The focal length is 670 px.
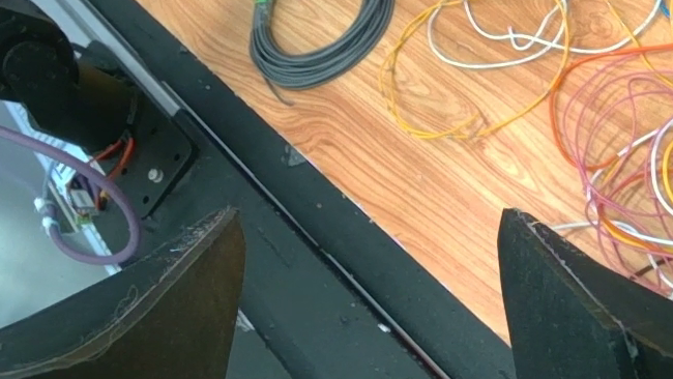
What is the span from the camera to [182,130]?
0.514 metres

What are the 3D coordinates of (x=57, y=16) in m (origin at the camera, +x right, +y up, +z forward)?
(-0.281, 0.176, 0.679)

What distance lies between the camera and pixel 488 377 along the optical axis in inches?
13.50

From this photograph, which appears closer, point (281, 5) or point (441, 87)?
point (441, 87)

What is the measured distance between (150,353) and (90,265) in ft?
1.568

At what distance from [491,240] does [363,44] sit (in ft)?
0.531

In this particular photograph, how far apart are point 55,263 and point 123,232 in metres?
0.088

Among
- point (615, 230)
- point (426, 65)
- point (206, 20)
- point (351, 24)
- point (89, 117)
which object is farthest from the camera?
point (206, 20)

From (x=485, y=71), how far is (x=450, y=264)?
115mm

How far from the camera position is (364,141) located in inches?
16.67

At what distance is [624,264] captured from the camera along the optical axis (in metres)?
0.316

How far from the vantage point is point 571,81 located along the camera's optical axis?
35.5 cm

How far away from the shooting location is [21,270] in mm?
589

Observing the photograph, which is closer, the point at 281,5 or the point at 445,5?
the point at 445,5

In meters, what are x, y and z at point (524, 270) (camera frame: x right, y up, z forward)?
(0.034, -0.014, 0.119)

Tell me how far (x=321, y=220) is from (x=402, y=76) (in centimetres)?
10.6

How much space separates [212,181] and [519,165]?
22.7 centimetres

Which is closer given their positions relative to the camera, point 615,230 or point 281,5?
point 615,230

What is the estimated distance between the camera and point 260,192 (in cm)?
46.6

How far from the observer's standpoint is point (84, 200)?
55.3 centimetres

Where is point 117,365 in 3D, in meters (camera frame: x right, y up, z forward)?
(-0.026, -0.020, 0.081)

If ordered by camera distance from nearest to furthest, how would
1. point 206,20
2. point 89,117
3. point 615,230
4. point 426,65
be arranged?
point 615,230 → point 426,65 → point 89,117 → point 206,20

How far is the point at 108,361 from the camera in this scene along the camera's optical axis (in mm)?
78
